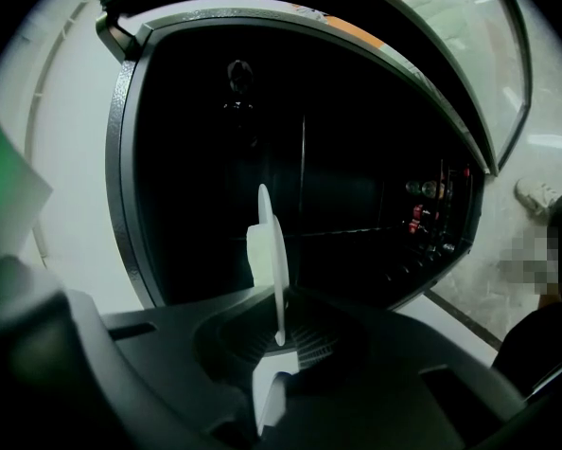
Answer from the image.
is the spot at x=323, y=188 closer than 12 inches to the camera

no

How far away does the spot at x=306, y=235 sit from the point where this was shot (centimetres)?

Depth: 45.7 centimetres.

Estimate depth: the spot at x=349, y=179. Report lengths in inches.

Roughly 16.5 inches.

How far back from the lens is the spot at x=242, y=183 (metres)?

Depth: 0.367 metres.

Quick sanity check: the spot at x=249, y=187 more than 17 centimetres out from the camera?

yes

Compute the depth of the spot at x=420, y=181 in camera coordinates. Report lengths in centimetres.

That's 35.5 centimetres.

